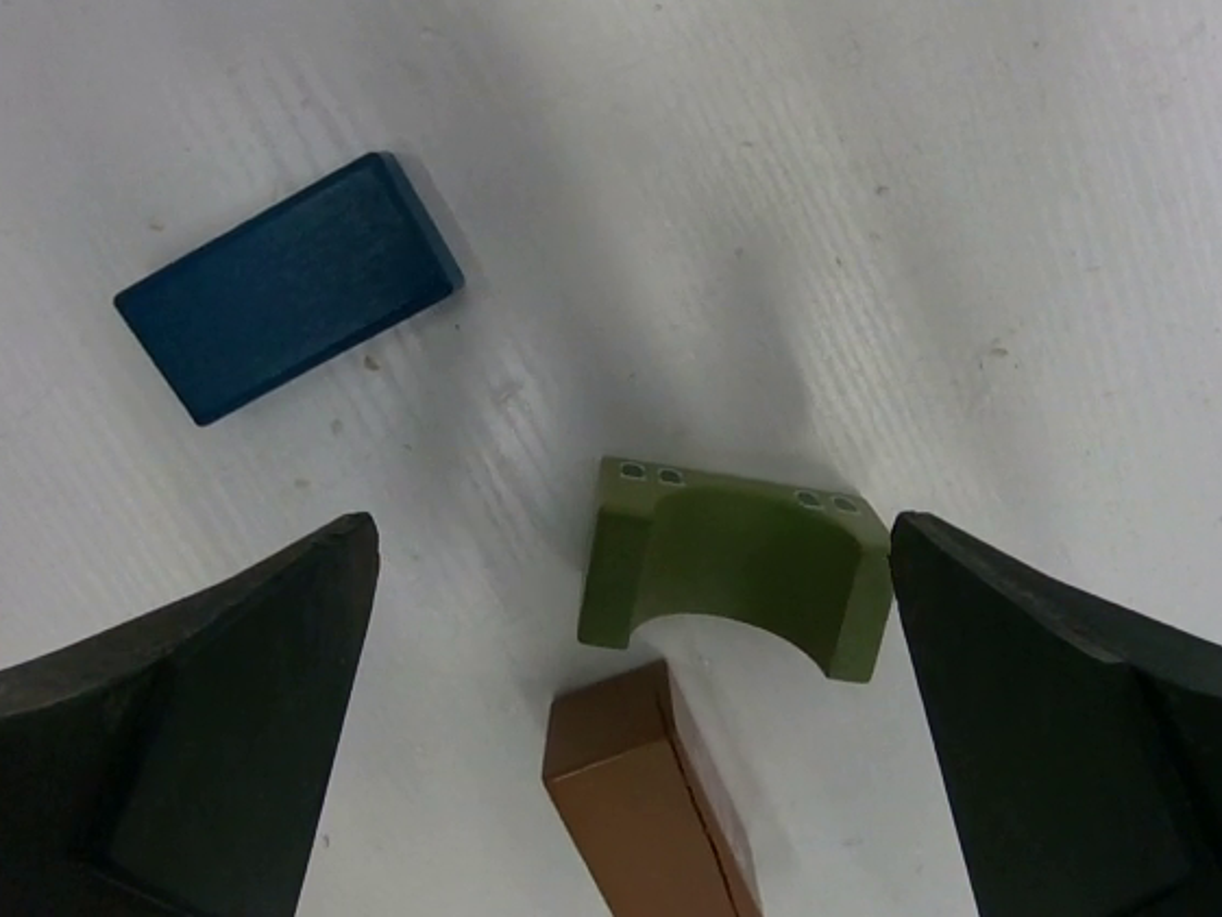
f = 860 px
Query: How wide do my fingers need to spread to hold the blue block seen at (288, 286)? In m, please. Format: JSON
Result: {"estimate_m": 0.028}
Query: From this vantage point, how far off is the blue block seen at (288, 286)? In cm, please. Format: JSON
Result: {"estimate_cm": 16.0}
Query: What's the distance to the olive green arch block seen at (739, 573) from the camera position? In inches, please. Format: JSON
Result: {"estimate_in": 7.0}
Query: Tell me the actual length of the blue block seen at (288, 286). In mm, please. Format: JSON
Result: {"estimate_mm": 60}
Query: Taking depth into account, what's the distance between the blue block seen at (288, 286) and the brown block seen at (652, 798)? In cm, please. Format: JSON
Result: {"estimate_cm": 12.4}
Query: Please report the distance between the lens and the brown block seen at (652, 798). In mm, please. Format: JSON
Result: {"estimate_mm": 175}
